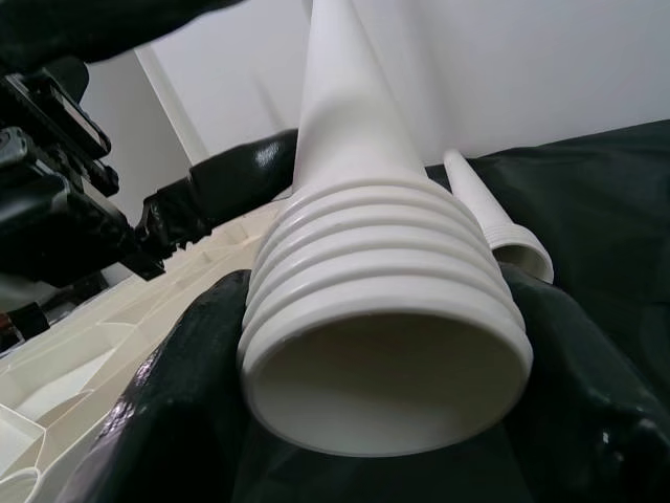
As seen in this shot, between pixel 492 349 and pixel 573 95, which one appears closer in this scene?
pixel 492 349

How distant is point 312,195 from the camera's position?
6.9 centimetres

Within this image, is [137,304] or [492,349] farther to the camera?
[137,304]

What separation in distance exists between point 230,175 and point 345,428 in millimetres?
96

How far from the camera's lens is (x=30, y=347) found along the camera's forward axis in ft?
1.568

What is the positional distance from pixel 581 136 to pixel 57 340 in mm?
641

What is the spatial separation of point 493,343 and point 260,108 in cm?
71.5

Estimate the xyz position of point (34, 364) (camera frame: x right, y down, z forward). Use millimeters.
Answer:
(-332, 130, 462)

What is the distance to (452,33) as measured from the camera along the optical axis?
52.4cm

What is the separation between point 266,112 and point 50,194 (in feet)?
2.145

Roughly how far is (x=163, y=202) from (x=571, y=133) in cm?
48.0

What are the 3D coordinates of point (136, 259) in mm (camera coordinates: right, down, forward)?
(-67, 5, 141)

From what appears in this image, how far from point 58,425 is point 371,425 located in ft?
0.934

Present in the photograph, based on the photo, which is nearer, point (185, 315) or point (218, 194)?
point (185, 315)

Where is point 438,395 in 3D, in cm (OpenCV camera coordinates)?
(1.8, 2.6, 7.3)

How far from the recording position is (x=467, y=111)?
55.4cm

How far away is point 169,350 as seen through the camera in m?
0.062

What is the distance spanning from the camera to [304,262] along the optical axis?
6.0 centimetres

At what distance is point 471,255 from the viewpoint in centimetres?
6.2

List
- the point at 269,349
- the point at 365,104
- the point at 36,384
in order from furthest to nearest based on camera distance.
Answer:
1. the point at 36,384
2. the point at 365,104
3. the point at 269,349

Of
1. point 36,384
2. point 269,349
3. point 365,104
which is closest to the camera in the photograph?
point 269,349

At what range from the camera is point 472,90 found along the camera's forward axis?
0.537 m

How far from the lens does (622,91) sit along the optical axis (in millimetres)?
431
